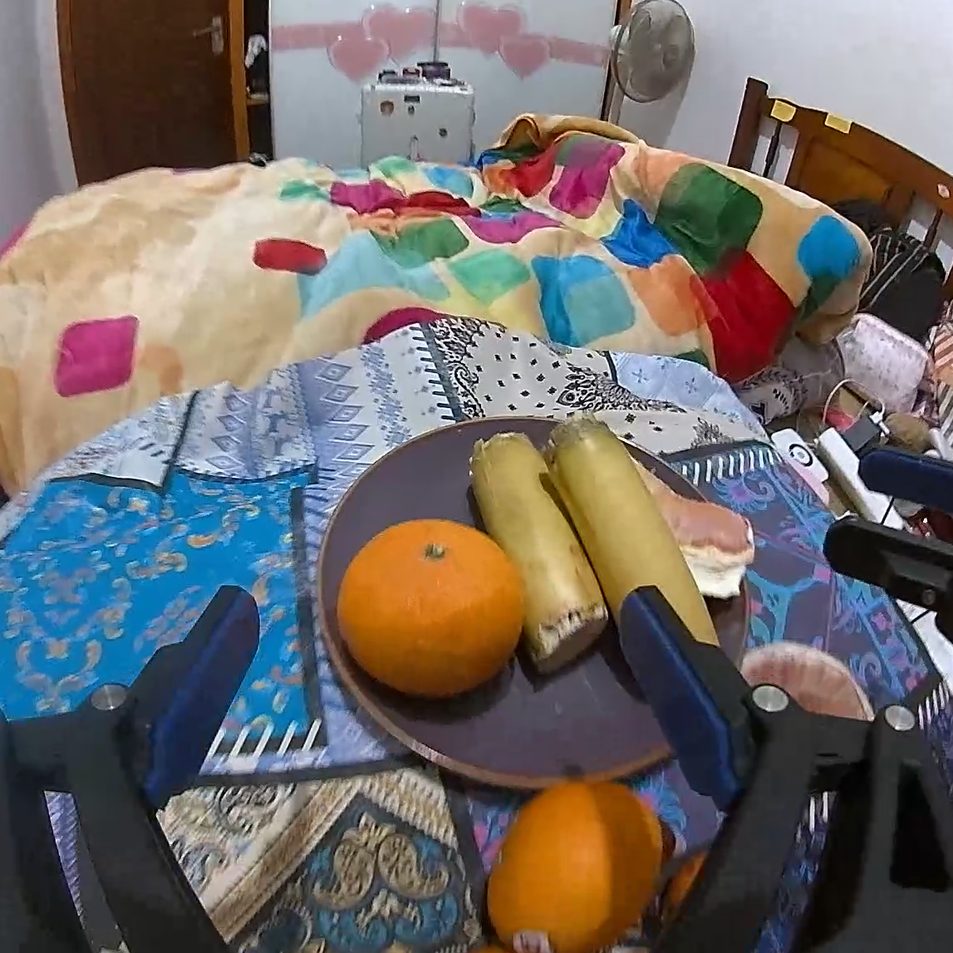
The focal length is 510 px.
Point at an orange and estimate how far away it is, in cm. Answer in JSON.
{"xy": [431, 595], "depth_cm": 16.0}
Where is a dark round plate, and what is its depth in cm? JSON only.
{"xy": [528, 730], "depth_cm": 17.1}
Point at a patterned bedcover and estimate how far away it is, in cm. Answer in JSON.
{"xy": [140, 287], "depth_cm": 45.0}
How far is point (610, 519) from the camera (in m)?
0.194
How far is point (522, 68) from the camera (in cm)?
155.8
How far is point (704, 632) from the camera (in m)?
0.166
